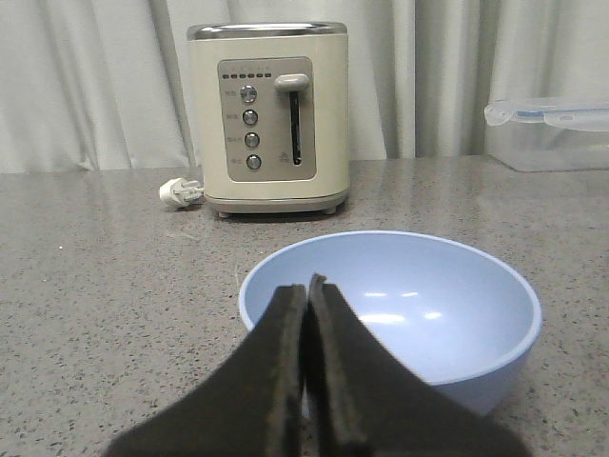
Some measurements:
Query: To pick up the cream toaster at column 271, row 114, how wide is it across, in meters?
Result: Roughly 0.139 meters.
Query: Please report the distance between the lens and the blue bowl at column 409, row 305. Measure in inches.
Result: Roughly 10.7 inches.
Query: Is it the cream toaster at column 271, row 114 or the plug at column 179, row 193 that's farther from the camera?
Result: The plug.
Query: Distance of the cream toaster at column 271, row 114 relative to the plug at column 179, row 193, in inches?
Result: Roughly 5.8 inches.
